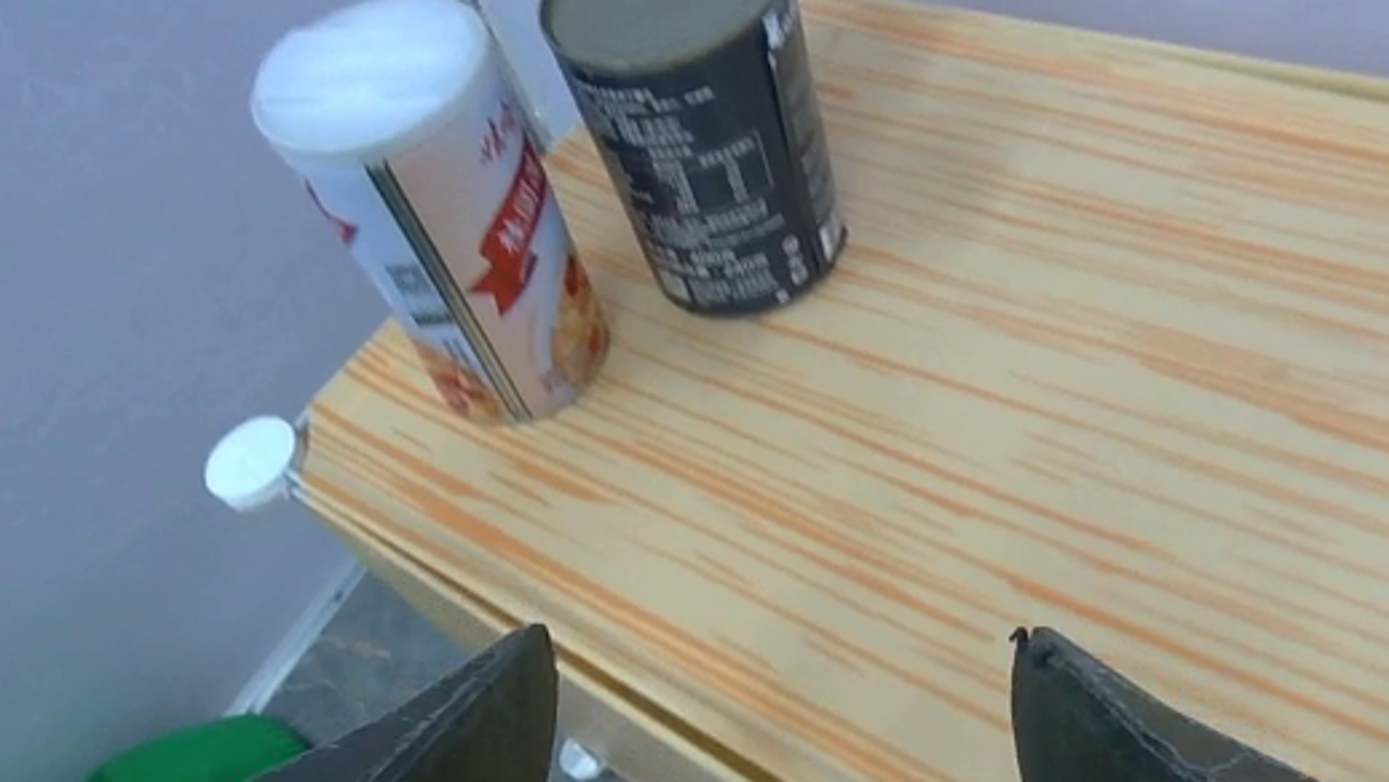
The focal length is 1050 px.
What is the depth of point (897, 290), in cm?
35.8
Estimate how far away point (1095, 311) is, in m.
0.332
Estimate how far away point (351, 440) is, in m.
0.373
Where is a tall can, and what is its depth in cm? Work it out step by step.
Location: (670, 12)
Edge pixels: (593, 133), (814, 89)
Apparent size = √((814 - 593)² + (133 - 89)²) = 225 px
Physical size ≈ 6.7 cm
Distance from the camera = focal length · physical size / apparent size = 1050 · 6.7 / 225 = 31.3 cm
